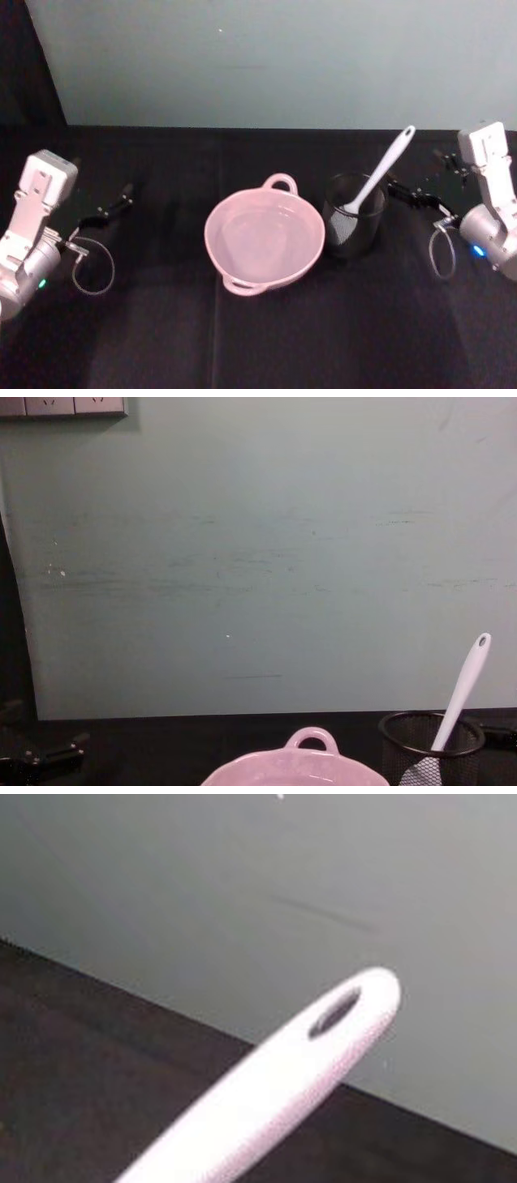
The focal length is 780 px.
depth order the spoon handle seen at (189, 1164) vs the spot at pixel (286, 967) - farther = the spot at pixel (286, 967)
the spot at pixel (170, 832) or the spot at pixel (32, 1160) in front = the spot at pixel (32, 1160)
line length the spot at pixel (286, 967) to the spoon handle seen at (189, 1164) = 63 cm
